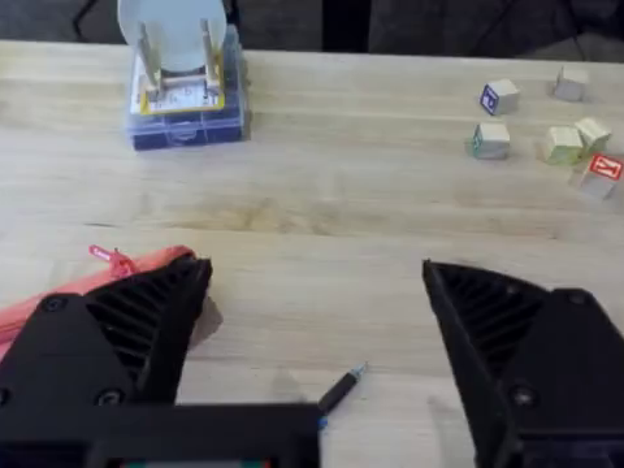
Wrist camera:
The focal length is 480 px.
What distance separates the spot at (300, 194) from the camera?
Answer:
~20.1 inches
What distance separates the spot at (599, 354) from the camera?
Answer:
~4.6 inches
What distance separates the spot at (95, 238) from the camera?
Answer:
~18.7 inches
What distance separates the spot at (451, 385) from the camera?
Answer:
~15.4 inches
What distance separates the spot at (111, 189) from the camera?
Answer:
~20.3 inches
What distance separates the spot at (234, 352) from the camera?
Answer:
~16.0 inches
